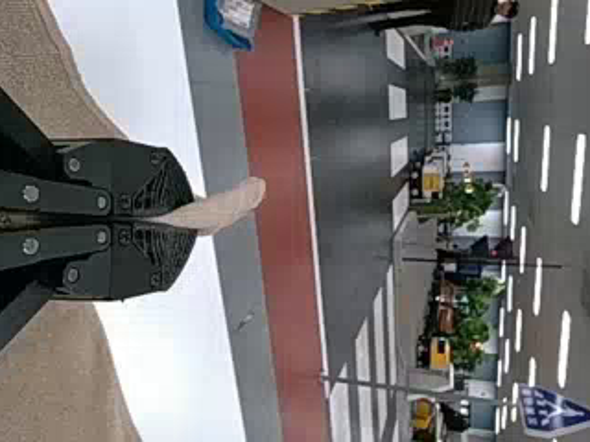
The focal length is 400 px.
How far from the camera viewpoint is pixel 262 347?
2440 millimetres

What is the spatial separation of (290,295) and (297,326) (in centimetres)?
30.0

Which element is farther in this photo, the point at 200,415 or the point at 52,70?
the point at 200,415

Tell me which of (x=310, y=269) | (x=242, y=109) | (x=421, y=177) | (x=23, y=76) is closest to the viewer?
(x=23, y=76)

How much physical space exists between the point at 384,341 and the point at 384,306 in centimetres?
52.1

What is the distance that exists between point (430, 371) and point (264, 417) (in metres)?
5.45

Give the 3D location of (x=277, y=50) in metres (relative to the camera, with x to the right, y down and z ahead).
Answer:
(-0.110, -1.120, 2.627)

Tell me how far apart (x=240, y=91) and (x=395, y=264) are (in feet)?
16.76

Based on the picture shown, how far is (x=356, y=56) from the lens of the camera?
4492mm

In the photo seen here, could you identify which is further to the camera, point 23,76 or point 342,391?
point 342,391

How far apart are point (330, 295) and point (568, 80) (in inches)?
214.95

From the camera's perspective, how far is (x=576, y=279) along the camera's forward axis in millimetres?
5419

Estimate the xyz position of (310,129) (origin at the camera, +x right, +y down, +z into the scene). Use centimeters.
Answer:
(13.2, -73.3, 320.5)

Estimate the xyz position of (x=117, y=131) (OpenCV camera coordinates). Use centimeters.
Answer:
(-17.4, -8.8, 40.7)

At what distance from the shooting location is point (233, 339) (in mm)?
2145

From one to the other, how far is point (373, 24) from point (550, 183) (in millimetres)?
4665

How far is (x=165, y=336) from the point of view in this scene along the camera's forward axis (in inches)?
18.85

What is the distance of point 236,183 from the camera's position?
219.5cm

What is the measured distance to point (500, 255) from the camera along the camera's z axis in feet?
19.86

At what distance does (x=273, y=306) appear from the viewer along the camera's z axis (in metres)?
2.62

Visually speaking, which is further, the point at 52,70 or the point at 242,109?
the point at 242,109

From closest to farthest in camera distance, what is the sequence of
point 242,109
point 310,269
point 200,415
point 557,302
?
point 200,415 → point 242,109 → point 310,269 → point 557,302

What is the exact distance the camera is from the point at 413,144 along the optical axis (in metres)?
8.97
